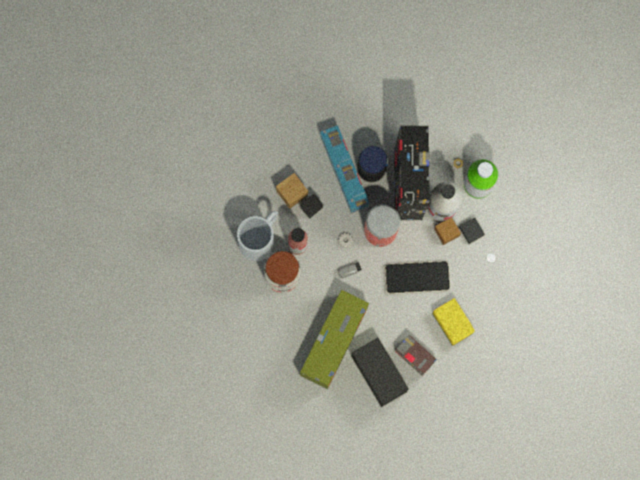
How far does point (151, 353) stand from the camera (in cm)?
397.6

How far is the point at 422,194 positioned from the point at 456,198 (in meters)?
0.108

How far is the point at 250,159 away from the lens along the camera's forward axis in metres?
4.064

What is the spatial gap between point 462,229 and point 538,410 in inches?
16.90

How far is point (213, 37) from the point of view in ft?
13.505

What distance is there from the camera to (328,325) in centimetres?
392.1

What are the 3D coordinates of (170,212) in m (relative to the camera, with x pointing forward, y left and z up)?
(4.037, 0.331, 0.061)

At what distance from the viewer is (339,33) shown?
412.4cm

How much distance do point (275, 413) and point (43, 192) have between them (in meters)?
0.711

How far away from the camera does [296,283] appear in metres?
3.971

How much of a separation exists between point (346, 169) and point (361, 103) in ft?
0.565

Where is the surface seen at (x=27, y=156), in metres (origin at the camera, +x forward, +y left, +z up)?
(4.055, 0.651, 0.186)

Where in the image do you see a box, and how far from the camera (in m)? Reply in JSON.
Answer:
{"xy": [344, 169], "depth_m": 4.018}

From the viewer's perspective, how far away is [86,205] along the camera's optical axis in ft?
13.243

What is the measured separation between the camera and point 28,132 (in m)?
4.066
